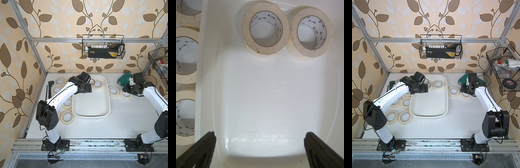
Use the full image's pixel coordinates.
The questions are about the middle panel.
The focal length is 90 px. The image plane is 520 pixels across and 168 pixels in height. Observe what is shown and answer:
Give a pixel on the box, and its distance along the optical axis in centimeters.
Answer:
(271, 94), 26.6 centimeters

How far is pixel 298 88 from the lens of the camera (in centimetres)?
27.4

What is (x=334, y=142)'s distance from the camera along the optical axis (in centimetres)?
25.2

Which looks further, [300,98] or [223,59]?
[300,98]

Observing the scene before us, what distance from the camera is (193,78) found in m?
0.211

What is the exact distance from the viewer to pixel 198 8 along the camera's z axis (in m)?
0.241

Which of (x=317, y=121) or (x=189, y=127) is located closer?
(x=189, y=127)

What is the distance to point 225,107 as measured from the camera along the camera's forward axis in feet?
0.825

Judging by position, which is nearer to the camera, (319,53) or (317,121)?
(319,53)

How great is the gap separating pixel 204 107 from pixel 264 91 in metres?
0.148

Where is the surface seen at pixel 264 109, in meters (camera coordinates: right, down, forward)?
(0.014, 0.066, 0.265)

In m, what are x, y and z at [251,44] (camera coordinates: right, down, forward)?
(-0.020, -0.086, 0.221)

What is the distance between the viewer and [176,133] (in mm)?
212

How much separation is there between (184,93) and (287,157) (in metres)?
0.315

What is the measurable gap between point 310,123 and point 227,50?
1.012 feet

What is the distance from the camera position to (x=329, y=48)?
27.2 centimetres

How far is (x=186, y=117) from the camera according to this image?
245 mm

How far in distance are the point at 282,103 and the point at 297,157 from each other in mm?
157
